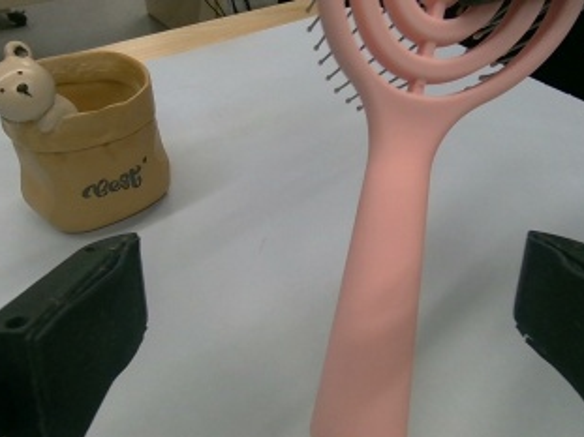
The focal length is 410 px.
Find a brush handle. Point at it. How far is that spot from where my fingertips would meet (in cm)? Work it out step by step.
Where the fingertips would meet: at (322, 252), depth ≈ 11.4 cm
Brush handle: at (361, 419), depth ≈ 11.6 cm
Forward = object depth - fingertip depth = 11.6 - 11.4 = 0.2 cm
Right of the fingertips ≈ 1.1 cm
Down from the fingertips ≈ 4.8 cm
Straight-line distance = sqrt(forward^2 + right^2 + down^2) = sqrt(0.2^2 + 1.1^2 + 4.8^2) = 4.9 cm
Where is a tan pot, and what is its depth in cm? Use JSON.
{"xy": [94, 164], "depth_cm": 21.1}
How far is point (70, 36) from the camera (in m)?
1.68
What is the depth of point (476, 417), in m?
0.19
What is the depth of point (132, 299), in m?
0.08
